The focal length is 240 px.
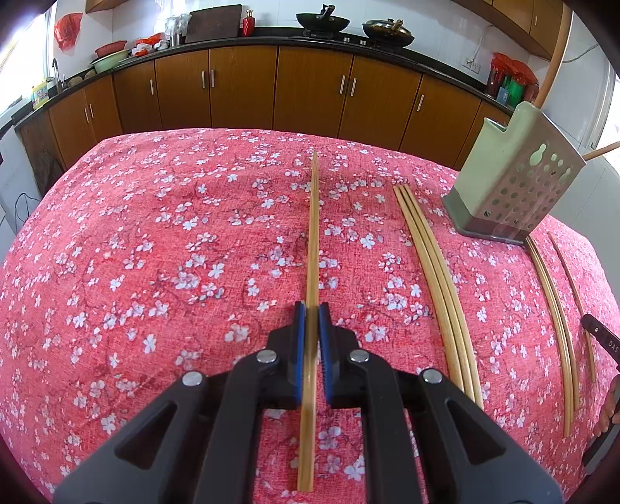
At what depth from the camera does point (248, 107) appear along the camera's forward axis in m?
1.109

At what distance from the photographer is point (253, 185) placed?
0.190 m

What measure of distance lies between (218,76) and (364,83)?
0.770 meters

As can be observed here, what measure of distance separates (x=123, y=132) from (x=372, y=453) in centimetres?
196.3

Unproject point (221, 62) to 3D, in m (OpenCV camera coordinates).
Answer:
(-0.458, -0.997, 0.883)

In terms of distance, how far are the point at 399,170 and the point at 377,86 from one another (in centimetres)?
109.3

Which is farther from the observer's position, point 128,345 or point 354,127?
point 354,127

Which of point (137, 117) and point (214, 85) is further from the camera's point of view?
point (137, 117)

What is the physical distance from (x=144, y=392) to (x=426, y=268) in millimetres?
191

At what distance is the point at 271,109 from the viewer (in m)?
1.124

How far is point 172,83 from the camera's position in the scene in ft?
3.084

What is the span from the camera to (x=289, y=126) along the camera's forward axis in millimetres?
1205

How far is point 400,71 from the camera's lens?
886 mm

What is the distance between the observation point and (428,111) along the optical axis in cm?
103.2

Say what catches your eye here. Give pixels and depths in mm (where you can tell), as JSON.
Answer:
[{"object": "perforated holder", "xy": [515, 186]}, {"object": "floral tablecloth", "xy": [154, 252], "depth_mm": 137}, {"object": "chopstick", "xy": [313, 240], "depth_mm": 159}]

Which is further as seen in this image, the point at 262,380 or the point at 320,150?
the point at 320,150

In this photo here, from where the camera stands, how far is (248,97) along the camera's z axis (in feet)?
3.482

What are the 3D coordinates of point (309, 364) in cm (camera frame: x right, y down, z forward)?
(0.1, 5.5, 10.8)
